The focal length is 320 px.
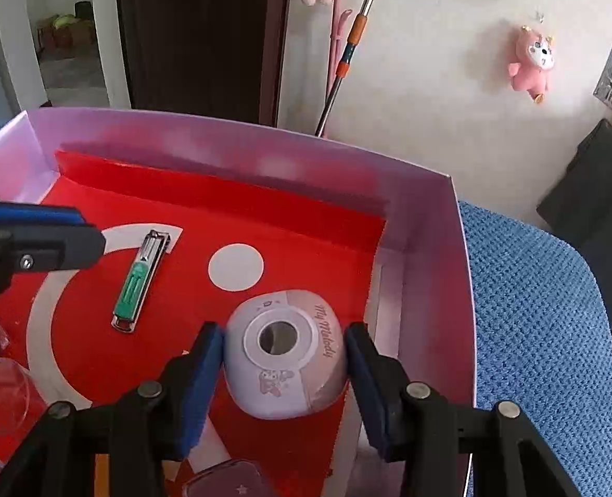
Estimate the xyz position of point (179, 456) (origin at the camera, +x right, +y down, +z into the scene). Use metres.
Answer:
(-0.030, 0.052, 0.062)

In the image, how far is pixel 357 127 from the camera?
113.9 cm

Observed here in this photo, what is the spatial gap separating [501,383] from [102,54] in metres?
1.686

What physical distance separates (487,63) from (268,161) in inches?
41.38

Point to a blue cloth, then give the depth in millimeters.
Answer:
(542, 330), 188 millimeters

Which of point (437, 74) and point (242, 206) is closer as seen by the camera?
point (242, 206)

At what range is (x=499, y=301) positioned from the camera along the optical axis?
7.79 inches

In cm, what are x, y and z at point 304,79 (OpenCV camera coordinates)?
(0.4, -60.0, 102.2)

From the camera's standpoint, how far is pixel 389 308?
17.4cm

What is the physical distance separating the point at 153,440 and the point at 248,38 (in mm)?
801

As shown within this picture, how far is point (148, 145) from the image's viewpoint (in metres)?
0.178

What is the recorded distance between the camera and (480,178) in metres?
1.153

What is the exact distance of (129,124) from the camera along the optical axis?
6.60 inches

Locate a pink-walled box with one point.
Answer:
[430, 283]

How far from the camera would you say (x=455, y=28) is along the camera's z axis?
74.9 centimetres

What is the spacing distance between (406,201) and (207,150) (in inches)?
4.60

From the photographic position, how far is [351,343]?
0.106m

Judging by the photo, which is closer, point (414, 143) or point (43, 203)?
point (43, 203)

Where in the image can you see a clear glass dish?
(3, 393)

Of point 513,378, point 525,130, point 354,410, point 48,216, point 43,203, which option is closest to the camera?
point 48,216
